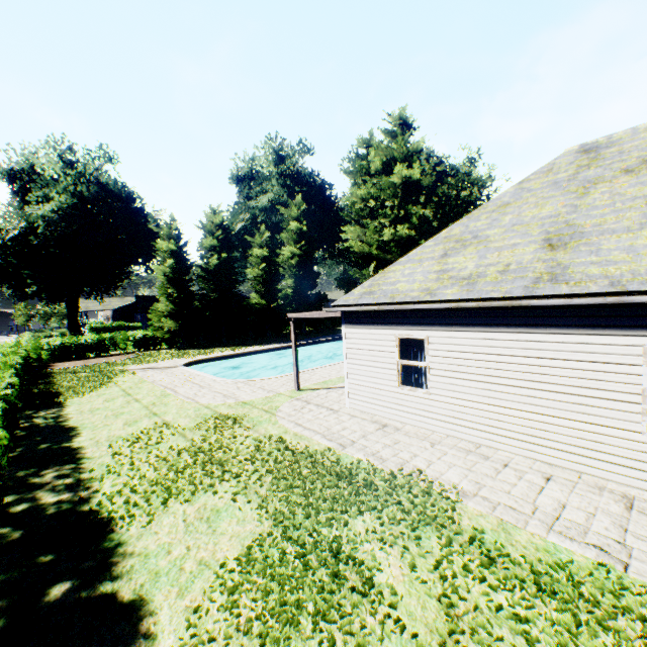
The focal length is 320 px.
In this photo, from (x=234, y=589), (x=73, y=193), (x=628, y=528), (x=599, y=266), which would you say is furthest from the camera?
(x=73, y=193)

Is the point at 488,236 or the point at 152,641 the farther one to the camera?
the point at 488,236

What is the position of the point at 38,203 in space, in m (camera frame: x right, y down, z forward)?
(-33.59, -14.14, 38.19)

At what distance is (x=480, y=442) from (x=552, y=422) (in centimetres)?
165

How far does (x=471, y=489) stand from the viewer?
589cm

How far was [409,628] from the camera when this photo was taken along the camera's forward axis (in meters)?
3.49

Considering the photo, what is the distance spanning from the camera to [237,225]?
4622 centimetres

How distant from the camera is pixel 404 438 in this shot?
8.23m

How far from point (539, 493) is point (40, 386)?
69.0ft

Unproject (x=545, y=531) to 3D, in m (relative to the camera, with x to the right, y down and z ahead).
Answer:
(3.28, 3.07, 4.78)

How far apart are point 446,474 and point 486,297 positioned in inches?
149

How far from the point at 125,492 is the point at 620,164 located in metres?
13.5

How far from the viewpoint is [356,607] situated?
375 centimetres

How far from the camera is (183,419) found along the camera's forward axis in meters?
10.6

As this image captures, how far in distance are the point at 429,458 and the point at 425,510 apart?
192 cm

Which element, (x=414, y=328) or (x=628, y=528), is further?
(x=414, y=328)

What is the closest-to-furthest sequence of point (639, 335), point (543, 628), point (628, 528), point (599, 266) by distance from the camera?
point (543, 628) → point (628, 528) → point (639, 335) → point (599, 266)

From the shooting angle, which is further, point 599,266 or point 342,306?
point 342,306

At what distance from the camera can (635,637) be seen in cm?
323

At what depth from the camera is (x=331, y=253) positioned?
2520 inches

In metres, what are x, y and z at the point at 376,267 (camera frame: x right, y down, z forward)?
(6.55, -6.93, 39.94)

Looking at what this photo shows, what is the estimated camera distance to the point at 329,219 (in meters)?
59.5

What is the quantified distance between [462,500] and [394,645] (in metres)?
2.82
